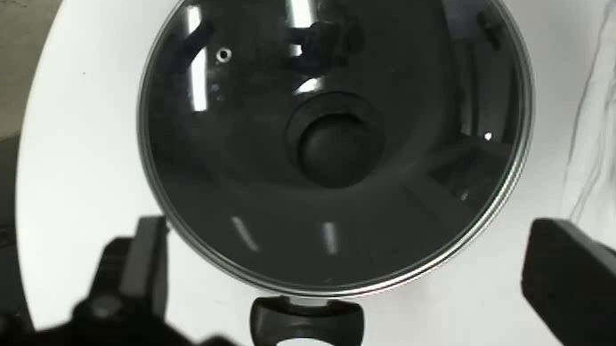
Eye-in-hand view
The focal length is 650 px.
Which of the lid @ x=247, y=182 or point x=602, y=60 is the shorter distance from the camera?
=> The lid @ x=247, y=182 is the nearer one.
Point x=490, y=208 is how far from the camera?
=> 433 millimeters.
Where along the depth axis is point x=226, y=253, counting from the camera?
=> I'd say 460 millimeters.
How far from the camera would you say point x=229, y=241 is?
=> The depth is 457 millimeters.
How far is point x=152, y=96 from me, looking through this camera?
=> 414 millimeters, roughly.
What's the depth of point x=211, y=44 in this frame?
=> It's about 406 millimeters away.
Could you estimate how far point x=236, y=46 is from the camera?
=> Estimated at 408 millimeters.
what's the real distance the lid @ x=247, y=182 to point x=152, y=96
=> That's roughly 87 millimeters.
